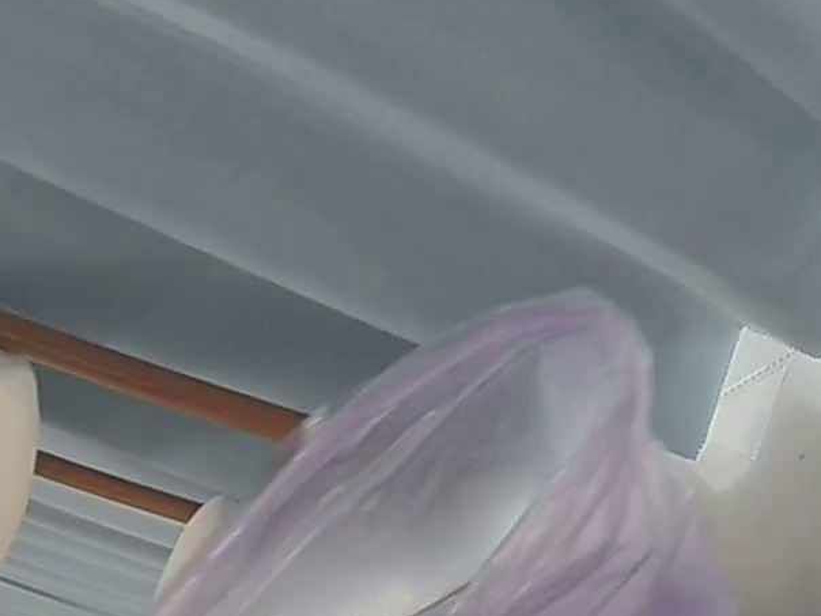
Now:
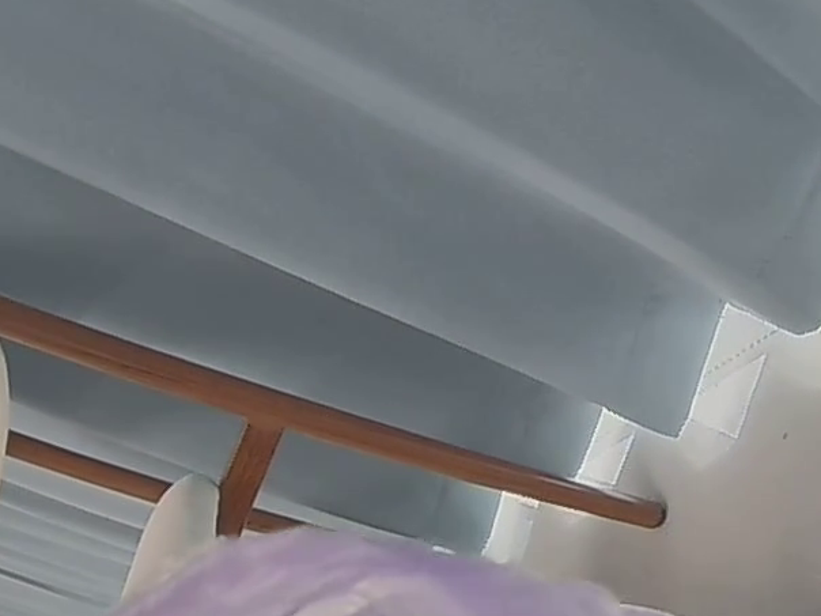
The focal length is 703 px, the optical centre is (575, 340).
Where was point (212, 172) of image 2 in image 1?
[241, 202]
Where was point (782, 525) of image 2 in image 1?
[799, 544]
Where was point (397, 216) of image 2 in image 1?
[421, 245]
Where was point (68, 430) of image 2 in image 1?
[96, 450]
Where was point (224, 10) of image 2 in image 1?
[255, 49]
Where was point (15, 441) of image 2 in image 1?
[44, 461]
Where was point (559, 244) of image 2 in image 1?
[579, 269]
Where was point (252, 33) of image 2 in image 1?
[281, 71]
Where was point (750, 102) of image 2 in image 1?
[766, 132]
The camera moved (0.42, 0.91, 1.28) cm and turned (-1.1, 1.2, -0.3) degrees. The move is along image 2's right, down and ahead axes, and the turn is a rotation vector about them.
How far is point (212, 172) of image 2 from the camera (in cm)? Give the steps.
Match in image 1: (241, 202)
Lens distortion: too large to triangulate
Estimated depth ≈ 45.7 cm
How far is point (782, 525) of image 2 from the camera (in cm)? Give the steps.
Match in image 1: (799, 544)
Lens distortion: too large to triangulate
Estimated depth ≈ 55.6 cm
